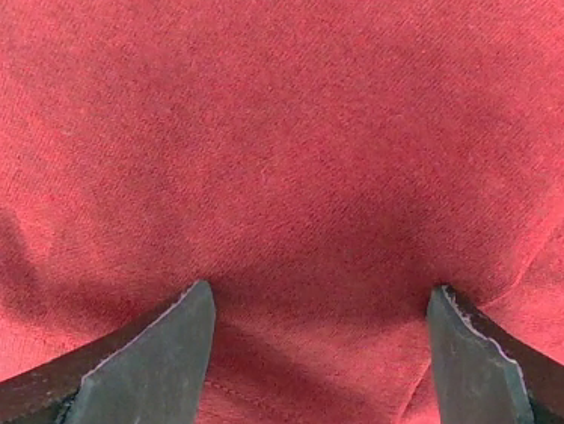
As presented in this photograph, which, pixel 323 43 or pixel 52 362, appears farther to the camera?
pixel 323 43

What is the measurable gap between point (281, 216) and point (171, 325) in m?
0.035

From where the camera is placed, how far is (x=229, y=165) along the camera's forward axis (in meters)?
0.132

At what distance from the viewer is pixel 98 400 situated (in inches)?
3.32

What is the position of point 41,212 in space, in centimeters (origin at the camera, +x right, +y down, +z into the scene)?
(-5.5, 0.0, 14.1)

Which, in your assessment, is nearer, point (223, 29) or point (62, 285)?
point (223, 29)

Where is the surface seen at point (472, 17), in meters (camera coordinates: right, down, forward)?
(0.037, -0.038, 0.112)

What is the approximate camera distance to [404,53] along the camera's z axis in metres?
0.117

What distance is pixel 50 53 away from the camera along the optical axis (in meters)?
0.125

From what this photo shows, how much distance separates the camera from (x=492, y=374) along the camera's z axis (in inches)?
3.39

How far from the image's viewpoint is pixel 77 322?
0.493ft

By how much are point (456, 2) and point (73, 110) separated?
0.082 m

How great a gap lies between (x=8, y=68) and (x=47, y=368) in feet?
0.217

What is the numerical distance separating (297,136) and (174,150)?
0.027 metres

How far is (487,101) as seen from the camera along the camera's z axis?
11.9 cm

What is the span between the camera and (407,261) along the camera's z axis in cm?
13.7

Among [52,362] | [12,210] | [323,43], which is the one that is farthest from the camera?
[12,210]

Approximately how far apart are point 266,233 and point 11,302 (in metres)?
0.064

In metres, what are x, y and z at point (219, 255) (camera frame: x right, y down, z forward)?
(-0.014, 0.010, 0.142)

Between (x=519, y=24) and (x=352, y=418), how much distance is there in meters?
0.109

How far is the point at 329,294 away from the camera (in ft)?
0.470

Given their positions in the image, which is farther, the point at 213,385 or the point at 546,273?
the point at 213,385

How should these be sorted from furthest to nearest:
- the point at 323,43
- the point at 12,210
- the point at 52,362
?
1. the point at 12,210
2. the point at 323,43
3. the point at 52,362
